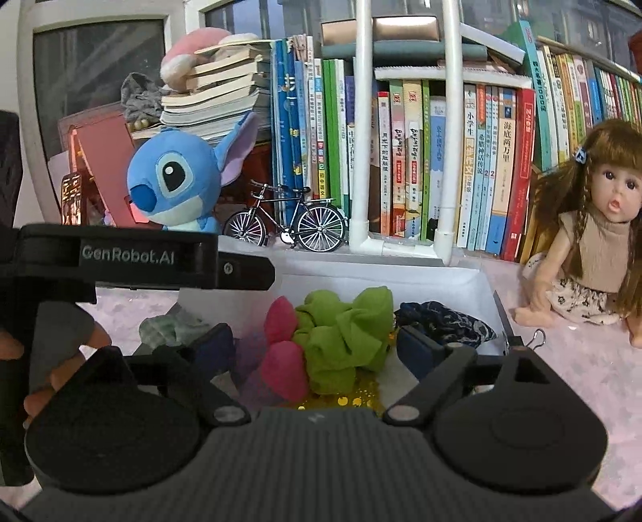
Can you tell how far the dark blue patterned cloth located at (441, 321) is from the camera (m)? Digits only. -> 0.177
If I'm looking through this camera, how far away is the pale green cloth located at (169, 327) (m)? Digits only. -> 0.195
How far into the scene is the spot at pixel (386, 393), counting from the camera (m)? Digits only. -> 0.160
The spot at pixel (200, 394) vs the spot at pixel (504, 196), which is nearer the lens? -> spot at pixel (200, 394)
Estimate depth: the spot at pixel (295, 191). Measure in m. Digits only. -> 0.411
Seen from the camera, which is farther off, the spot at pixel (198, 68) or the spot at pixel (543, 137)? -> spot at pixel (198, 68)
the depth at the spot at pixel (431, 79) (m)? Digits only. -> 0.301
Let me check the distance from the spot at pixel (295, 191) to the pale green cloth located at (169, 327). Measure in m. Digits only. -> 0.270
